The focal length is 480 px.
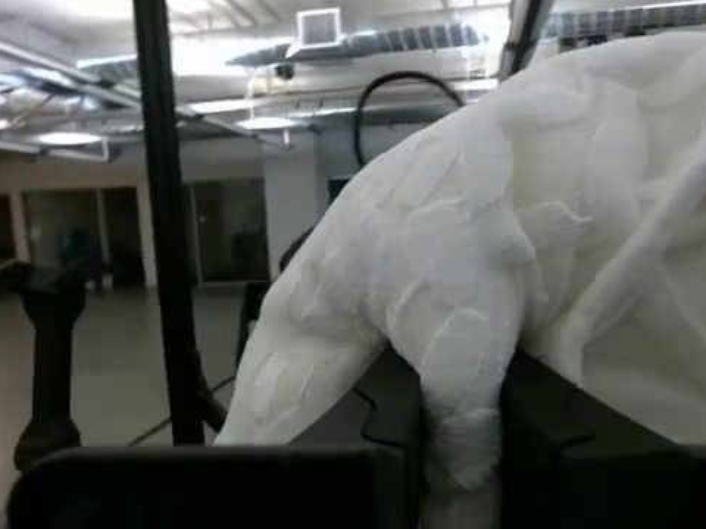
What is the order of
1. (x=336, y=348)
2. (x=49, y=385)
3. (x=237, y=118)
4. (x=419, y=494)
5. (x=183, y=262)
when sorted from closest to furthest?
(x=419, y=494) < (x=336, y=348) < (x=183, y=262) < (x=49, y=385) < (x=237, y=118)

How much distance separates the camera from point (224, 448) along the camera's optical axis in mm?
36

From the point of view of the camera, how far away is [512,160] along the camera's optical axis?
88 mm

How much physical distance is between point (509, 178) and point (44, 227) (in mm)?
5910

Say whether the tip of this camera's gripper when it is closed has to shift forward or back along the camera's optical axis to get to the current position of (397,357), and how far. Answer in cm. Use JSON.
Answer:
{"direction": "back", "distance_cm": 2.2}

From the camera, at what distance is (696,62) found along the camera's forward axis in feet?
0.295

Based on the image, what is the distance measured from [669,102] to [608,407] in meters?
0.066

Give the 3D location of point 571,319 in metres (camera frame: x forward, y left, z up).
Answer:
(0.085, -0.041, -0.010)

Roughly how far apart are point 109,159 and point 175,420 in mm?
5062

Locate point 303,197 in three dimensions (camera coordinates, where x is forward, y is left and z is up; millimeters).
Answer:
(5321, 528, 736)

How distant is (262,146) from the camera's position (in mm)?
5260

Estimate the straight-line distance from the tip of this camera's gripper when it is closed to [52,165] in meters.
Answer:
5.868

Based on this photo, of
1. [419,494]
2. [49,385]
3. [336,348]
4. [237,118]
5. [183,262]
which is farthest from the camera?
[237,118]

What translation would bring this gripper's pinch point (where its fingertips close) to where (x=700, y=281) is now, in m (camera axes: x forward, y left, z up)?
(0.000, -0.064, 0.015)

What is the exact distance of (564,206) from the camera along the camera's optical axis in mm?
85

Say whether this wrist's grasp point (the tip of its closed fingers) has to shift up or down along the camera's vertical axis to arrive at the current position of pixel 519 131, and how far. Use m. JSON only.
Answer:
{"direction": "up", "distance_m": 0.045}

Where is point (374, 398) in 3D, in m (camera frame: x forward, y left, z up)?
(0.070, -0.003, -0.020)

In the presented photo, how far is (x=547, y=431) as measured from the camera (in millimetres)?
59

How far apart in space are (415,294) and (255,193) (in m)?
5.338

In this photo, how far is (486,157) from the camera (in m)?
0.088

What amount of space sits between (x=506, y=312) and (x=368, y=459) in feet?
0.178

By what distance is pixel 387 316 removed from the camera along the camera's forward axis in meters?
0.089

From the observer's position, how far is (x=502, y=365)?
7.8 centimetres

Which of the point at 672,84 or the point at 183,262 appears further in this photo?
the point at 183,262

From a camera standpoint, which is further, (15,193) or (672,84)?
(15,193)

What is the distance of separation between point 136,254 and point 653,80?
5.602 meters

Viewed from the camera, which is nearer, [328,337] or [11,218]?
[328,337]
